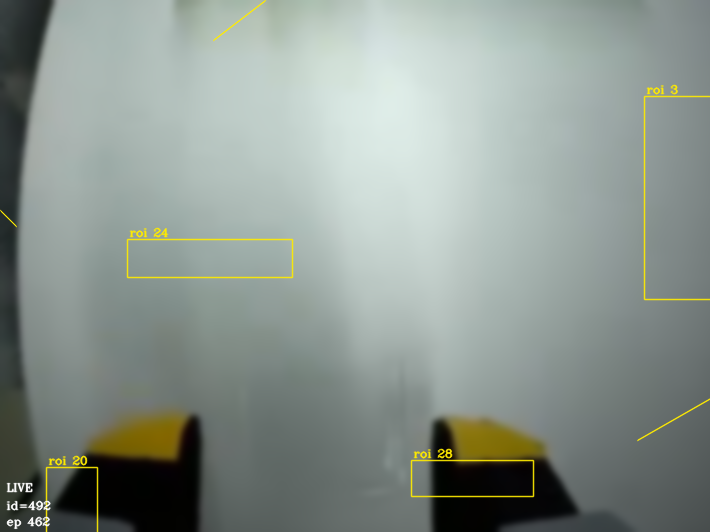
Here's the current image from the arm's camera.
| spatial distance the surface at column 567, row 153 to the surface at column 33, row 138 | 21.2 centimeters |
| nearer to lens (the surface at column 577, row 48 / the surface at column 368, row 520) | the surface at column 368, row 520 |
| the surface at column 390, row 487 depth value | 13.5 centimeters |
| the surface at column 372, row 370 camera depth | 13.8 centimeters |
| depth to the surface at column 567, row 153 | 15.0 centimeters |
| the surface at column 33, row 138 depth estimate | 13.5 centimeters |
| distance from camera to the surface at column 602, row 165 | 15.1 centimeters |
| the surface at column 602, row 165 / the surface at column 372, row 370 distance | 11.9 centimeters |
